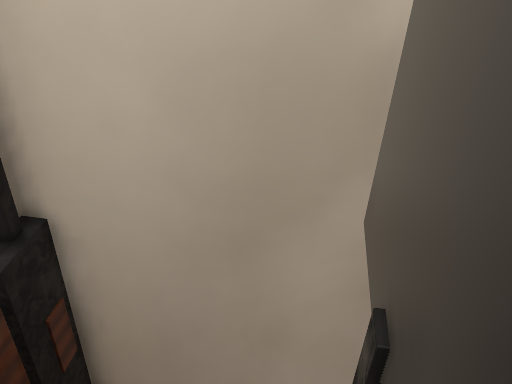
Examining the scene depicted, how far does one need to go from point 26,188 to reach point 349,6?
0.598 meters

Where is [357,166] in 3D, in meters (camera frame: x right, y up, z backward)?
(0.149, 0.037, -0.667)

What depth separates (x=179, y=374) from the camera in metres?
1.022

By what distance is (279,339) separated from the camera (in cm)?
90.7

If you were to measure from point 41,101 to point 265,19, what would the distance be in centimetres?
36.0

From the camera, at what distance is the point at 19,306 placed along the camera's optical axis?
2.497 ft

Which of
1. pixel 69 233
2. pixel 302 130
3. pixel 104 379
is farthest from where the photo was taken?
pixel 104 379

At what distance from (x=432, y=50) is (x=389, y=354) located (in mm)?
223

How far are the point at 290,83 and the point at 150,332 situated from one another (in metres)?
0.617

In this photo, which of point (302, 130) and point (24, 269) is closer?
point (302, 130)

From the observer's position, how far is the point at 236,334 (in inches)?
36.11

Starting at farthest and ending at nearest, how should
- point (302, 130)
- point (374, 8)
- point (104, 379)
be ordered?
point (104, 379) → point (302, 130) → point (374, 8)

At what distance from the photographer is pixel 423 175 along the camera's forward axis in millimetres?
305

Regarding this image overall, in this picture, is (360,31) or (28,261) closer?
(360,31)

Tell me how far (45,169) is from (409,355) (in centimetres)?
65.8

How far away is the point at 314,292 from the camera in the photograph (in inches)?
32.34

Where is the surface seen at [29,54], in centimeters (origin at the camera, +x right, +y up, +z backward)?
(-31.9, 19.4, -64.2)

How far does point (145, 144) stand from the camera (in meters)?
0.698

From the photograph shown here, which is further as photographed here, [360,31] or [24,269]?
[24,269]

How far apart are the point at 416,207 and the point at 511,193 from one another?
0.138m

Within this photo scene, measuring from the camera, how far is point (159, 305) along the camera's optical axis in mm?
901

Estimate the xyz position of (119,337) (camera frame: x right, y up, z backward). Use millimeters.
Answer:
(-293, -312, -978)

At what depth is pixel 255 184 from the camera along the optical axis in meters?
0.710
